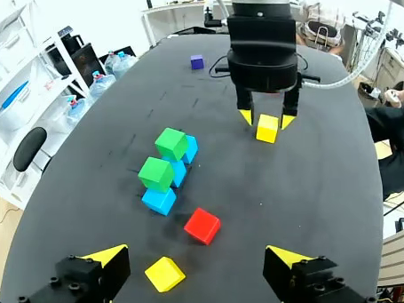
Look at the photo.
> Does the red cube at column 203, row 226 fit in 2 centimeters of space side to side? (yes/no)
no
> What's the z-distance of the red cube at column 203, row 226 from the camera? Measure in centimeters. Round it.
20 centimeters
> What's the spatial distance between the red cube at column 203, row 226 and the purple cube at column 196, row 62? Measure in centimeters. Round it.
40 centimeters
